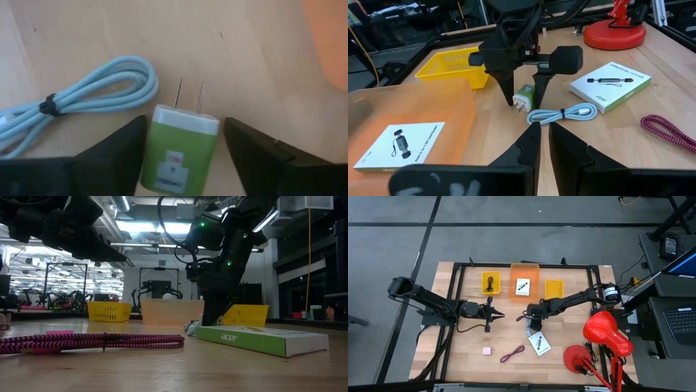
how much further is the spot at pixel (322, 146) than the green cube-shaped plug at (179, 147) from the cam 2.6cm
Report the point-to-point distance between the spot at pixel (125, 23) and the green cube-shaped plug at (179, 147). 8.1cm
Along the viewing direction, how far away is the spot at pixel (79, 19)? 11.0cm
I'd like the distance from the camera to the spot at pixel (284, 111). 11.2cm
Camera-to-spot at pixel (125, 23) range? 11.0cm
